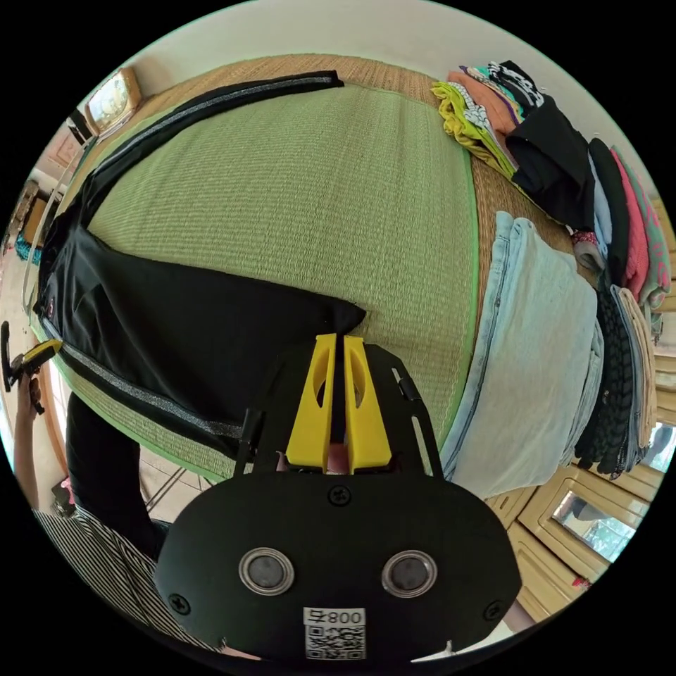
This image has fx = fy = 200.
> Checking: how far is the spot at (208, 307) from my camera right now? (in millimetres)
148
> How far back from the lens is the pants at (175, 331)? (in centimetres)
14.4
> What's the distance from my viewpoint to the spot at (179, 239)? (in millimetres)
147
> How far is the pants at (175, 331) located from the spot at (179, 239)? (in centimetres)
9.8
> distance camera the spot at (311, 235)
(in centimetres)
15.7
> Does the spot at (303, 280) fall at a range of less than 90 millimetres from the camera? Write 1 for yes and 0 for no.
0
